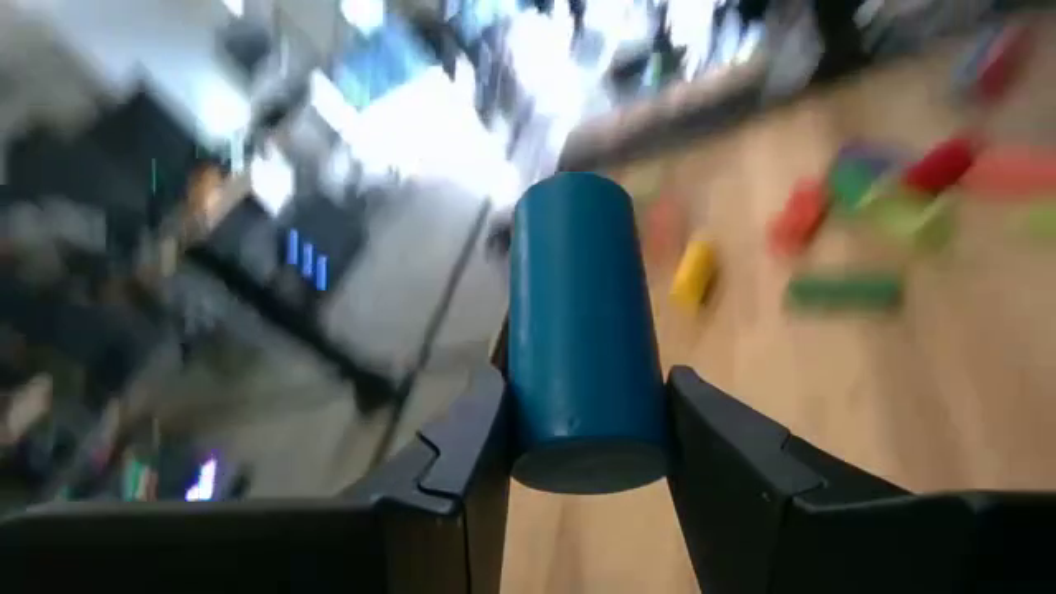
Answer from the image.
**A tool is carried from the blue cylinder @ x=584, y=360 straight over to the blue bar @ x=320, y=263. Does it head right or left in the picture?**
left

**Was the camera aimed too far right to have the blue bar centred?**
yes

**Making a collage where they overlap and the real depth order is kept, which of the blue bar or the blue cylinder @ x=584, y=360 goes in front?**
the blue cylinder

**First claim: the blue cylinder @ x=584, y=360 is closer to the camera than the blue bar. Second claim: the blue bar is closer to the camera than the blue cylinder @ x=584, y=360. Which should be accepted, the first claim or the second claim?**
the first claim

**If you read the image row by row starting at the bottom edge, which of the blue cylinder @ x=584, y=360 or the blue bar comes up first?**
the blue cylinder

